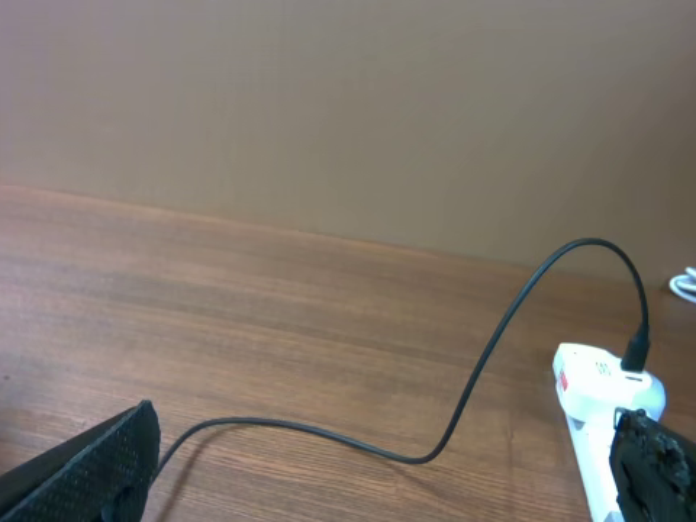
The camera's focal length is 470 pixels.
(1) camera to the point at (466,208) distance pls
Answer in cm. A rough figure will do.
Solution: About 59 centimetres.
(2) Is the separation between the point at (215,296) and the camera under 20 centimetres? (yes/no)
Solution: No.
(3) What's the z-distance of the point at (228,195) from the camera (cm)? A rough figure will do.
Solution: About 65 centimetres.
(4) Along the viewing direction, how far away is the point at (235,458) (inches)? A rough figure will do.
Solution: About 12 inches.
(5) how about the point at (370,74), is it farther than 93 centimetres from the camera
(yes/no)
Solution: No.
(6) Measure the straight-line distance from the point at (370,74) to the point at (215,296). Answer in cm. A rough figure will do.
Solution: About 30 centimetres.
